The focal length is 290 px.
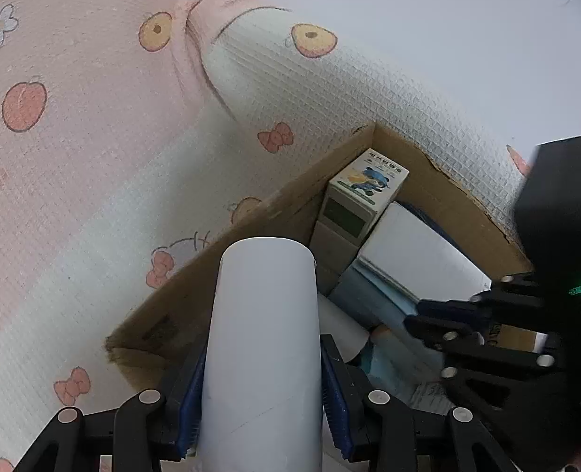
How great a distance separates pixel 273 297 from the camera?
10.5cm

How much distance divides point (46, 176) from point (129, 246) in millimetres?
154

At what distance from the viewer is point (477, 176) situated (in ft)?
0.777

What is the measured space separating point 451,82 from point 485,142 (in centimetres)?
7.7

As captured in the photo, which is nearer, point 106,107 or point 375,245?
point 375,245

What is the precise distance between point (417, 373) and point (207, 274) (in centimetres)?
23.0

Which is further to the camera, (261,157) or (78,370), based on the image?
(261,157)

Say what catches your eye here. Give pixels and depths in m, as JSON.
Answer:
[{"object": "open cardboard box", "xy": [256, 219], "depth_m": 0.173}, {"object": "pink patterned bedspread", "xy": [40, 167], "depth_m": 0.252}, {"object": "white cardboard tube", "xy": [265, 294], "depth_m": 0.106}]

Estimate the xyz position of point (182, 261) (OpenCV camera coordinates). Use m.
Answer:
(-0.137, 0.030, 0.345)

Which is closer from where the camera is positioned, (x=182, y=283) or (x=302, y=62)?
(x=182, y=283)

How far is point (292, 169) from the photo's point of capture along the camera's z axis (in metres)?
0.386

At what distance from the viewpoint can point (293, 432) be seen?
0.246ft

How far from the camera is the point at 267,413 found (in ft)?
0.252

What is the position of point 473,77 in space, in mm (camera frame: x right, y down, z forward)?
(211, -188, 244)

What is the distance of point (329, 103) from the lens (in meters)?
0.291

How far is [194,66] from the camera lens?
34.7 centimetres

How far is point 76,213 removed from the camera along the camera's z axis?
0.308 m

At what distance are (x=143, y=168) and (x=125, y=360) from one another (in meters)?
0.331
